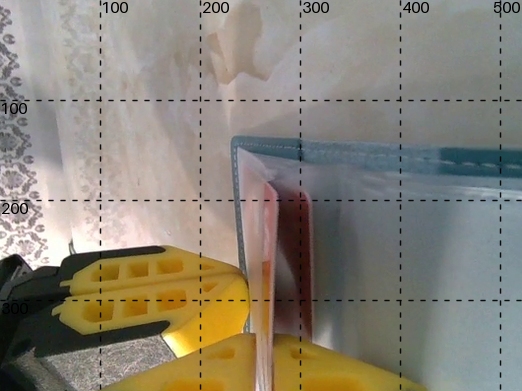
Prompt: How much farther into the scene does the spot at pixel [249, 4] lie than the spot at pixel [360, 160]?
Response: Around 3.3 cm, I think.

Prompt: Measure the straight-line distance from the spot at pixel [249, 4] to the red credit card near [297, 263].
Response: Roughly 9.0 cm.

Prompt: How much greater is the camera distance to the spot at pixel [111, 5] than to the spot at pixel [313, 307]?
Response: by 14.8 cm

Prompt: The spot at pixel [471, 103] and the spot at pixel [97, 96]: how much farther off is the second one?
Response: My estimate is 26.4 cm.

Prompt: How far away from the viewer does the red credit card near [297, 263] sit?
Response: Looks like 11.3 cm.

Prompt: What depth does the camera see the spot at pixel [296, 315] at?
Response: About 11.6 cm.

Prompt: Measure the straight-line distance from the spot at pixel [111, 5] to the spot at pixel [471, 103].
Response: Estimated: 26.1 cm.

